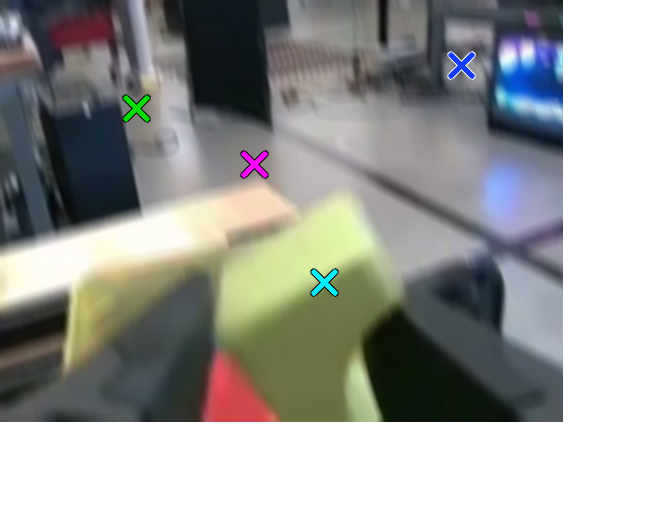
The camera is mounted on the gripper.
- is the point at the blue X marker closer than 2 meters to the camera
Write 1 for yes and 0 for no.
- 0
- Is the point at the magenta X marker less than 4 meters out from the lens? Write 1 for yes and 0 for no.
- 1
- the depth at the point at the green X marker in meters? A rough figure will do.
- 3.9 meters.
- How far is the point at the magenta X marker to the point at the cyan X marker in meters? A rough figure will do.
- 2.7 meters.
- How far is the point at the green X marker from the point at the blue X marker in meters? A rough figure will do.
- 2.2 meters.
